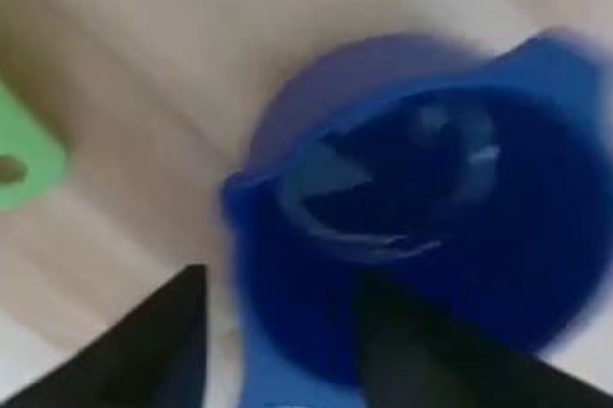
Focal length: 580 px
### Tell me whether the dark blue cup at [435, 216] is left or right of the end effector. Format: JSON
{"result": "right"}

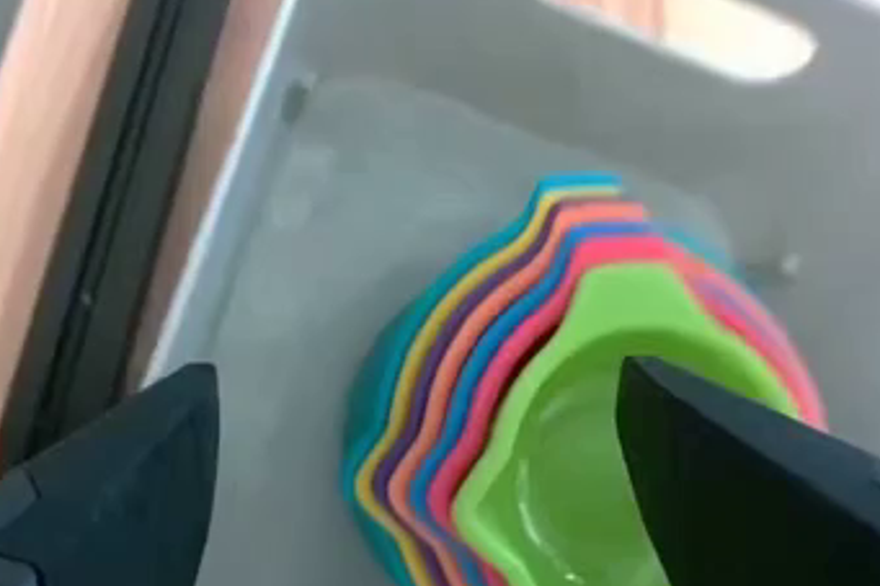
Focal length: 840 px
### Tell me whether the measuring cups at [579, 463] is left or right of the end effector. Format: JSON
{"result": "right"}

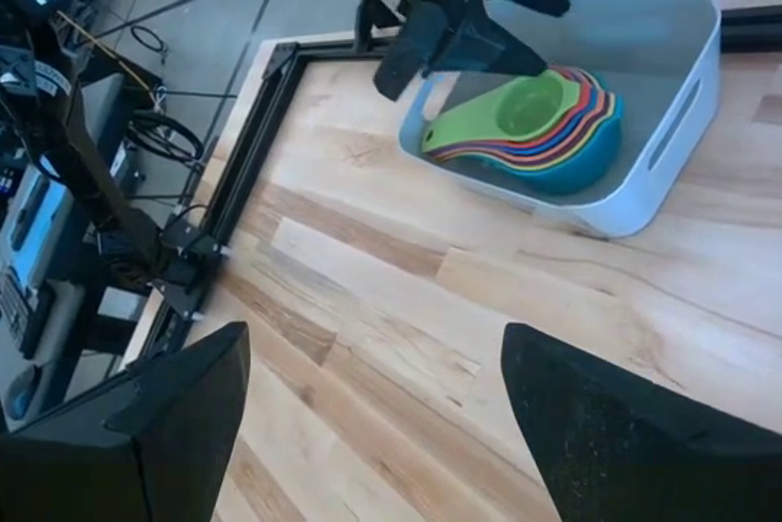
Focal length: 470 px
### Tell me whether the basket at [669, 138] is left or right of the end effector. Format: JSON
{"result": "right"}

